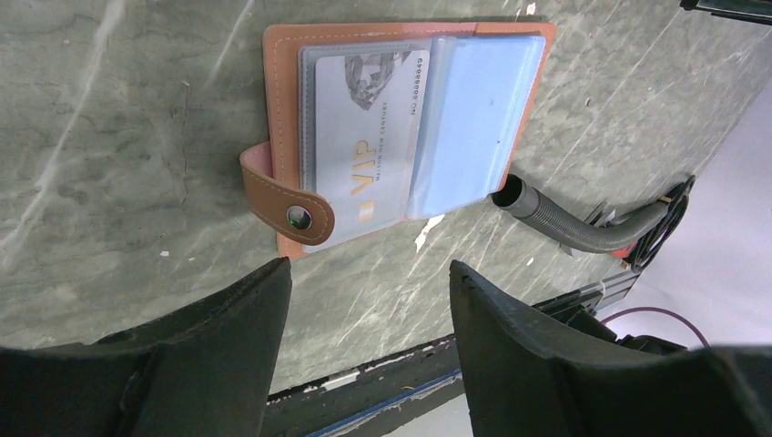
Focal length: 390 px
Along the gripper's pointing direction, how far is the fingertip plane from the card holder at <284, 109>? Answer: About 4.4 centimetres along the axis.
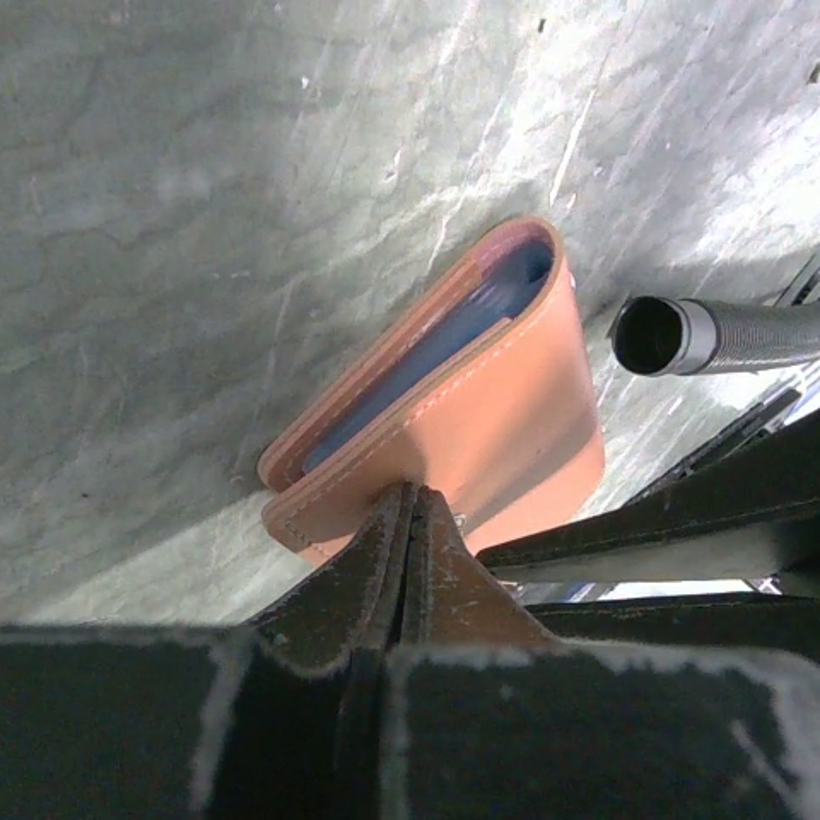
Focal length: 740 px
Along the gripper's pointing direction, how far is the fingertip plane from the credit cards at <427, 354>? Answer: About 1.9 centimetres along the axis.
